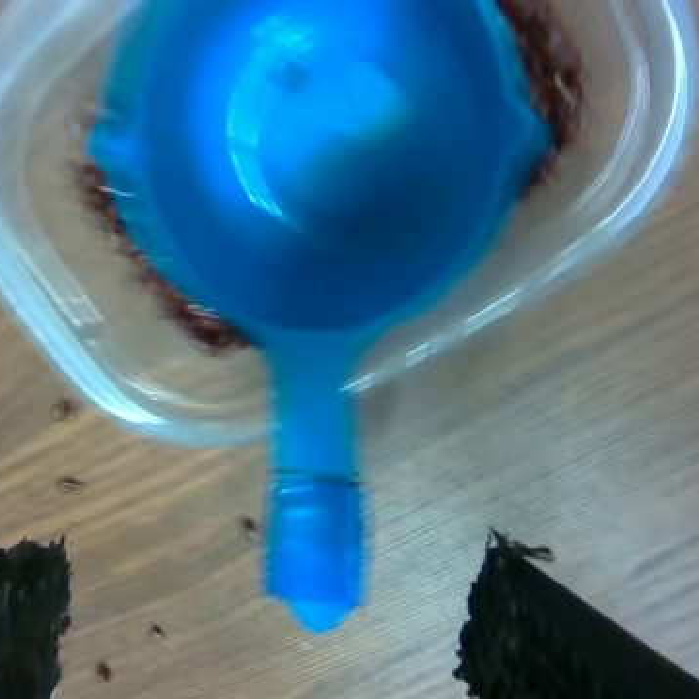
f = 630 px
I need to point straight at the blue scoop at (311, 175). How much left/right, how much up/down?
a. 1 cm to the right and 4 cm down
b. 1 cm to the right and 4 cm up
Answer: b.
